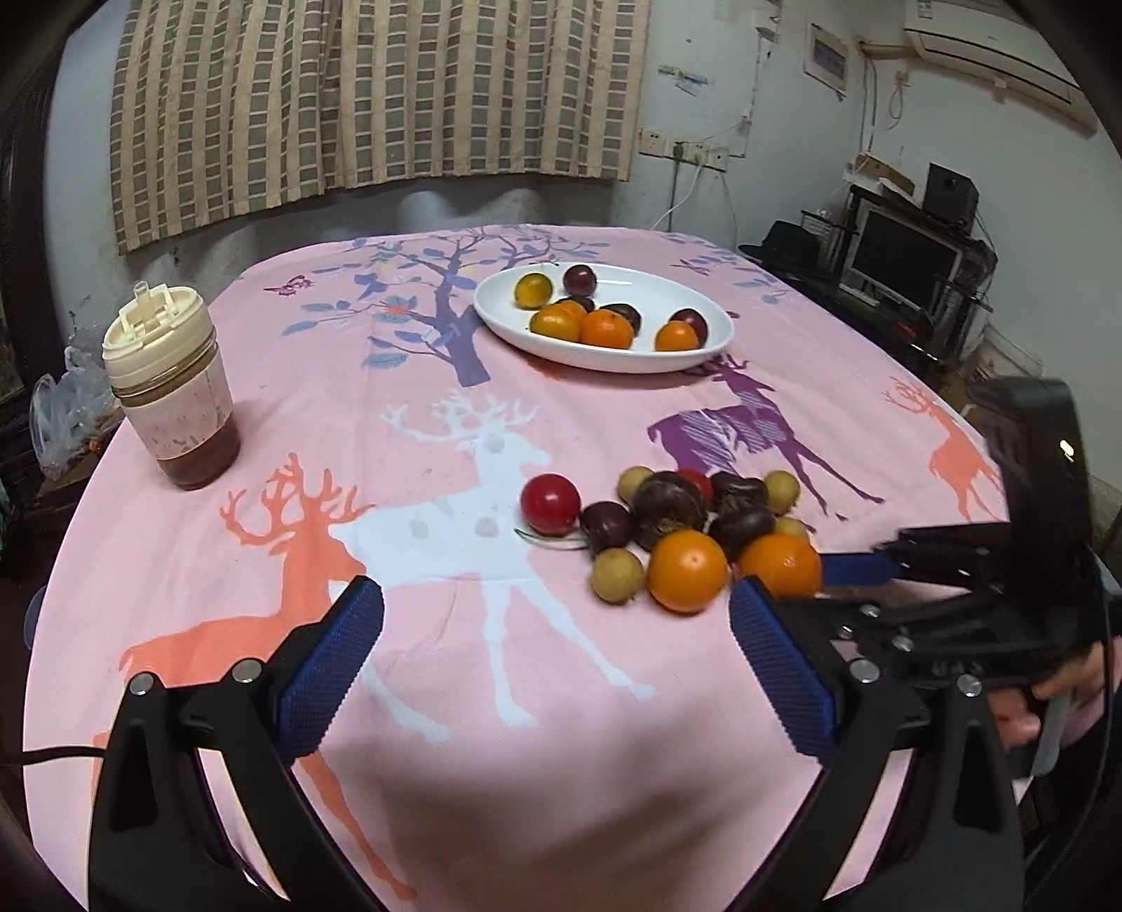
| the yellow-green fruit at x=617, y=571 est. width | 24 mm |
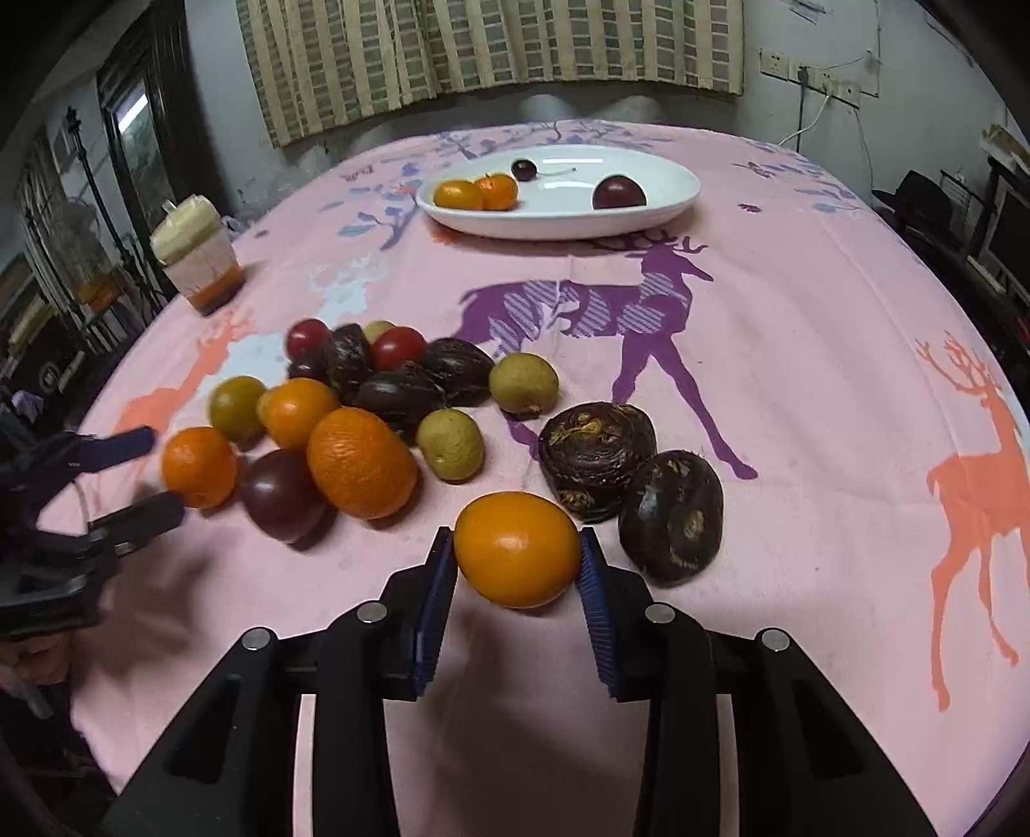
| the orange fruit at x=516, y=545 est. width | 35 mm |
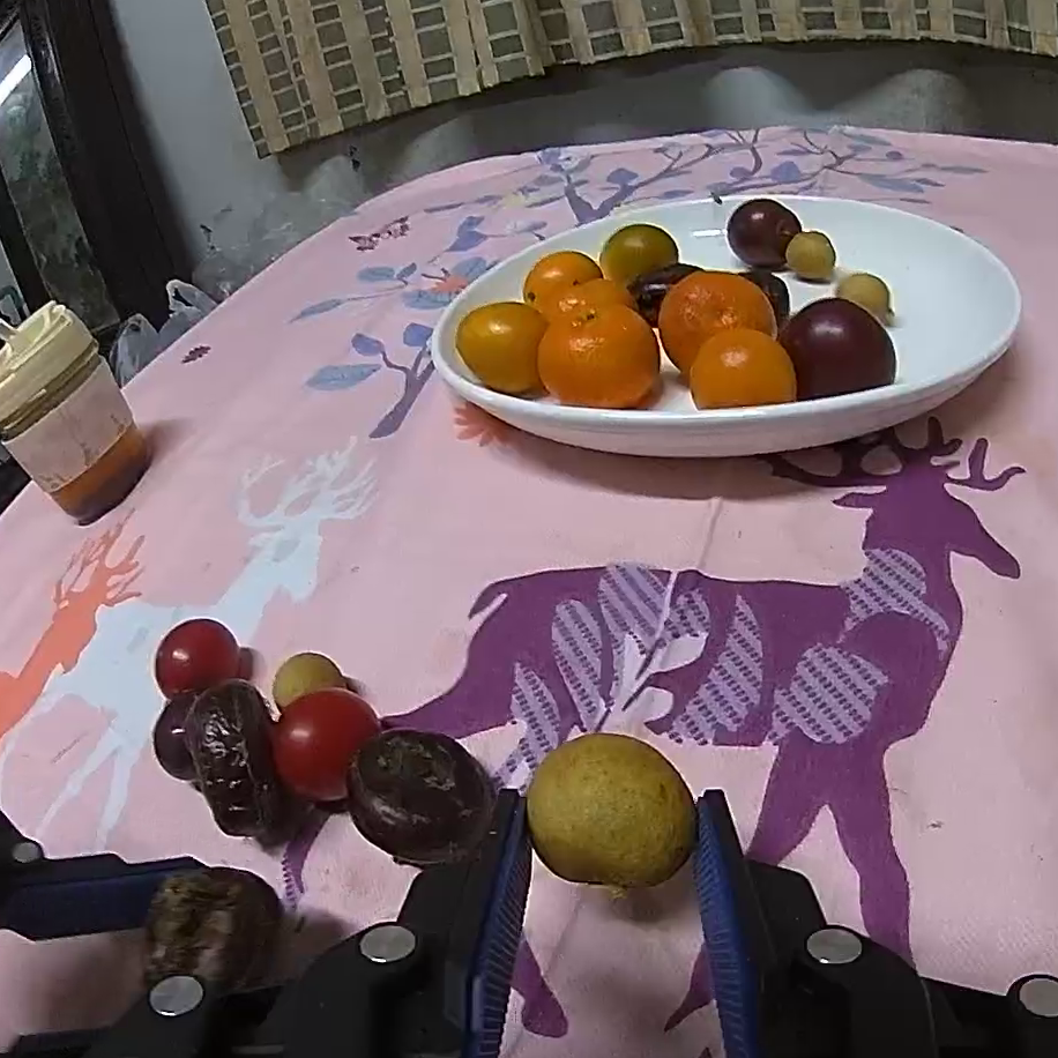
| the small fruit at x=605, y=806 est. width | 27 mm |
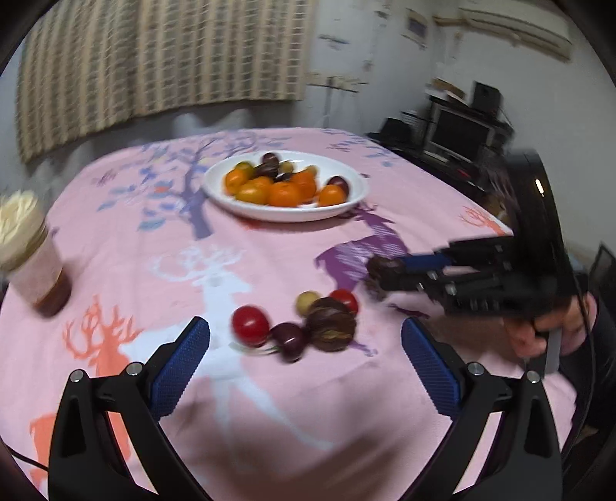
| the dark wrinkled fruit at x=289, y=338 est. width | 21 mm |
